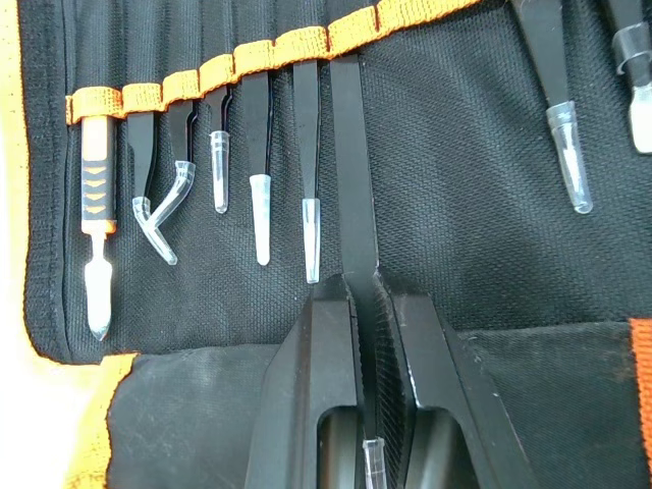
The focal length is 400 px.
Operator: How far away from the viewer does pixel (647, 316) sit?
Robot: Depth: 8.7 centimeters.
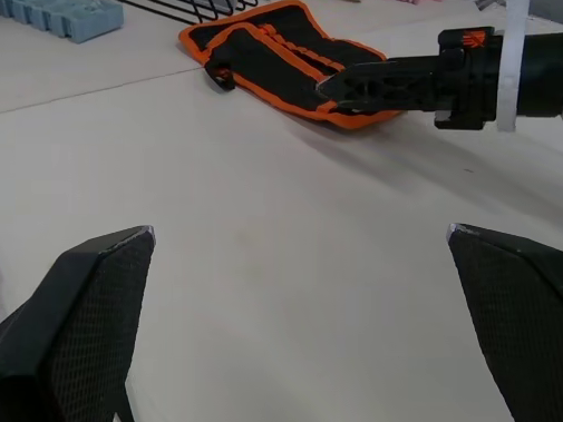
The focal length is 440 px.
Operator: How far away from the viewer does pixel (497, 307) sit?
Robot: Depth: 8.4 centimeters.
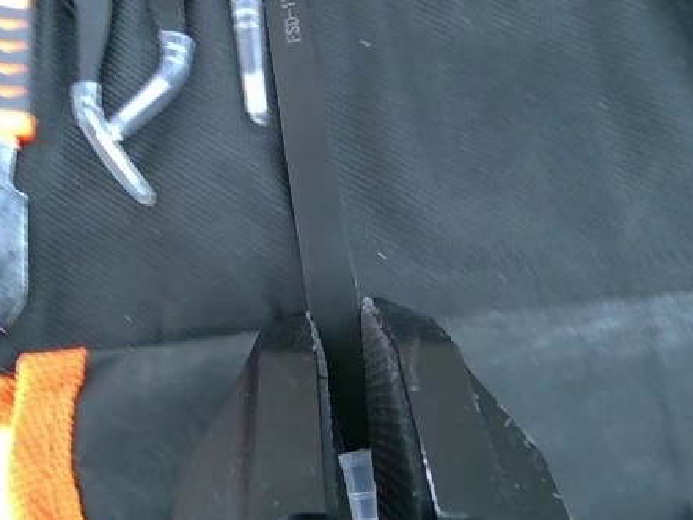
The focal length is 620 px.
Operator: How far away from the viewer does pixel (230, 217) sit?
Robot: Depth: 11.0 centimeters.
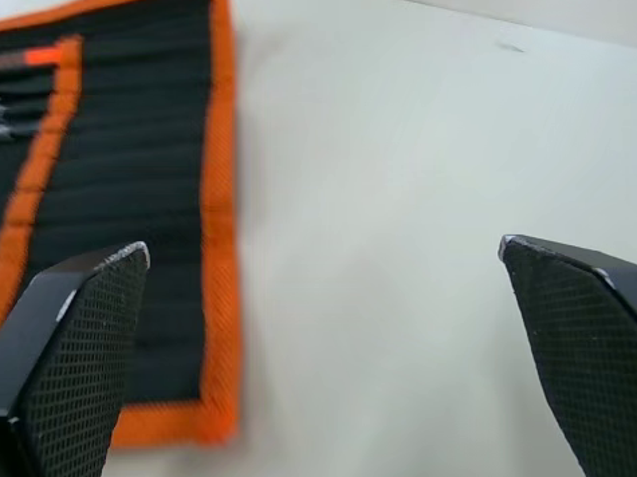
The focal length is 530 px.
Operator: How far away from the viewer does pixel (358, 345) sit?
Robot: Depth: 12.9 centimeters.
